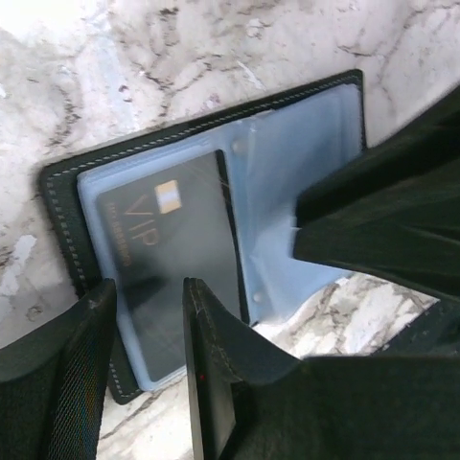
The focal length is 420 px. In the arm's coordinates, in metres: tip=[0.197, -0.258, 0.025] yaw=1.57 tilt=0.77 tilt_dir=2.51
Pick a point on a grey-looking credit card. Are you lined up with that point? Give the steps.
Grey-looking credit card: at (167, 220)
Spot straight below the gripper: (140, 280)
Offset right in the picture ≈ 0.011 m
Offset up in the picture ≈ 0.022 m
Picture right, in the arm's axes = (cos(yaw), sin(yaw)) = (cos(1.57), sin(1.57)) = (0.001, 1.000)
Picture up, in the arm's axes = (-sin(yaw), cos(yaw)) = (-1.000, 0.001)
Move = offset right × picture right + offset up × picture up = 0.011 × (0.001, 1.000) + 0.022 × (-1.000, 0.001) = (-0.022, 0.011) m
Goal = tip + move = (0.197, -0.258) + (-0.022, 0.011) = (0.175, -0.247) m
Length of the move = √((-0.022)² + 0.011²) = 0.025 m
Lined up (within 0.02 m)? 0.025 ≥ 0.02, so no
